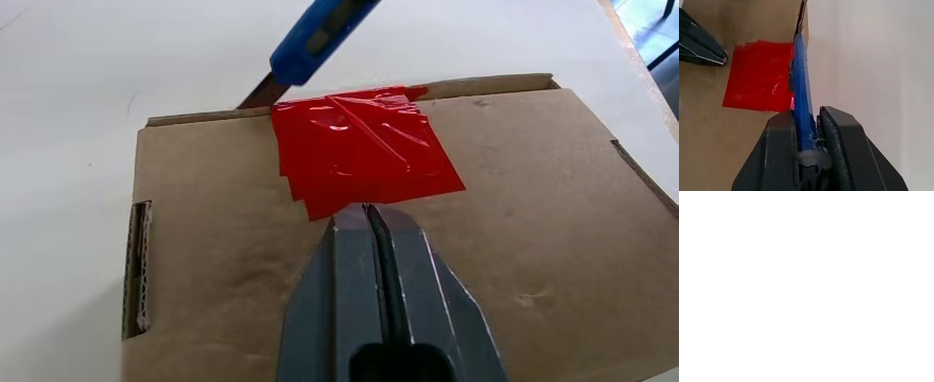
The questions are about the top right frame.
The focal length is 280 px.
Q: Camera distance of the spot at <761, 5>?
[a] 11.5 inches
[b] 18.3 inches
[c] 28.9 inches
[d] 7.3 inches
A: d
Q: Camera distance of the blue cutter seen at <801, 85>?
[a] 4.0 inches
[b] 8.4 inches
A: a
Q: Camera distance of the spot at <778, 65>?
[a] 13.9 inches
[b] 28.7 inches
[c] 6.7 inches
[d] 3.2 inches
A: c
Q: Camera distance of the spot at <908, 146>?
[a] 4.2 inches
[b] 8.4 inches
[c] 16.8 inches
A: b
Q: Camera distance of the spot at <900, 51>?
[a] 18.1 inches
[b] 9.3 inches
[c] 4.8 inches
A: b
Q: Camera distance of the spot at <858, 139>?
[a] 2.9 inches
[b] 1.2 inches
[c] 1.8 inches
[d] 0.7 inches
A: a
